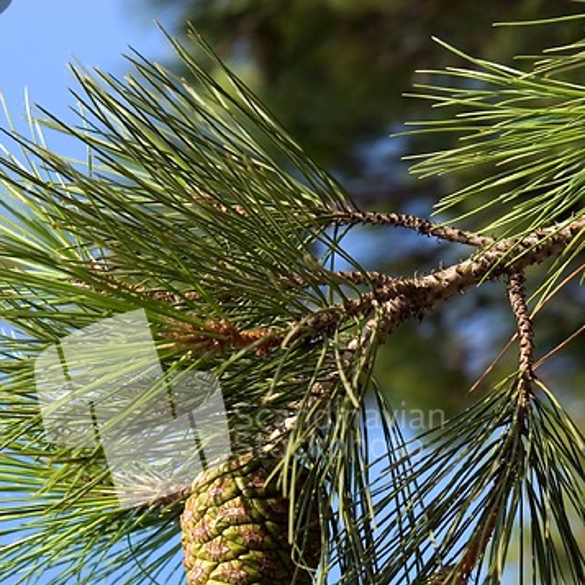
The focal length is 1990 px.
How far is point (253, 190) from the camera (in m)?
0.780
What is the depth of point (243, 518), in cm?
76.4
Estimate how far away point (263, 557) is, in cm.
76.4
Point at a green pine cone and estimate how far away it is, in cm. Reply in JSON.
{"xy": [243, 562], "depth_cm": 76.4}
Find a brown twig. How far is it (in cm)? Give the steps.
Pixel: (408, 225)
Edges: (326, 212), (494, 241)
Size in pixels = sqrt((494 - 326)**2 + (241 - 212)**2) = 170 px
Real size ~ 7.2 cm
Depth = focal length * real size / size in pixels = 1990 * 7.2 / 170 = 84.3 cm
